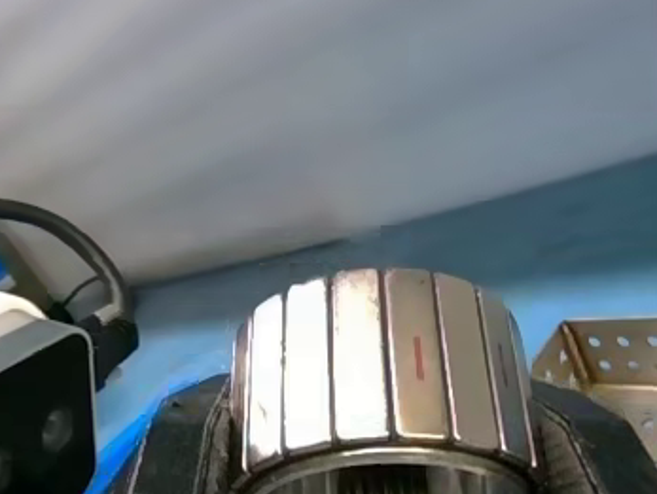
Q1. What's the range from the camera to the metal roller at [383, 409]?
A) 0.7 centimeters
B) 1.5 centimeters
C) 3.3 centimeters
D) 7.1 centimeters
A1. D)

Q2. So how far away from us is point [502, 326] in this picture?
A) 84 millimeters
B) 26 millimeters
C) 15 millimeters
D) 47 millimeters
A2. A)

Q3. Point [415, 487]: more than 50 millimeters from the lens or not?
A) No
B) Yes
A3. B)

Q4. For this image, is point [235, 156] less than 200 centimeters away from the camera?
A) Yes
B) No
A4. A)

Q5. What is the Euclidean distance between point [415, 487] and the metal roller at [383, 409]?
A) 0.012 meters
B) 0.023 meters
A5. B)

